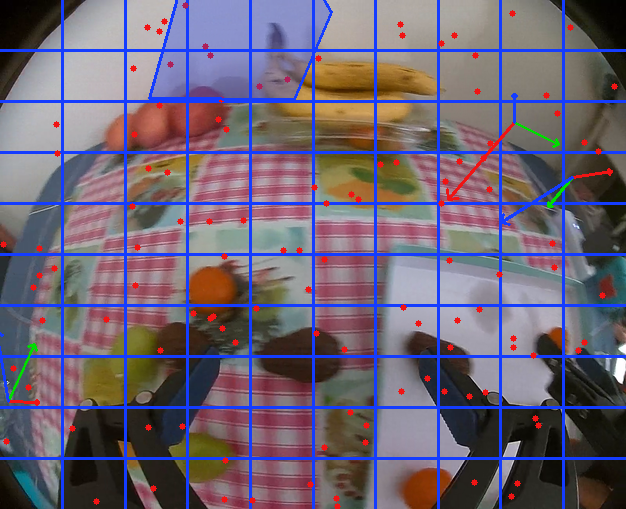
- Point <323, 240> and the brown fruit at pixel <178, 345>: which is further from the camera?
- Point <323, 240>.
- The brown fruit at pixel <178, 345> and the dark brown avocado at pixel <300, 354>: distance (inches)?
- About 3.3 inches.
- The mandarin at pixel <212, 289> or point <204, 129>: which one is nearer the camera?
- The mandarin at pixel <212, 289>.
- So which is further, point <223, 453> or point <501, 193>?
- Point <501, 193>.
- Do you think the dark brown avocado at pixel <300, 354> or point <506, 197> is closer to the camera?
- The dark brown avocado at pixel <300, 354>.
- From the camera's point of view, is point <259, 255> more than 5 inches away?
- Yes.
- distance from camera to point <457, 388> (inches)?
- About 2.8 inches.
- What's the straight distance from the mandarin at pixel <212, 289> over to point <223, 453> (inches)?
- About 4.4 inches.
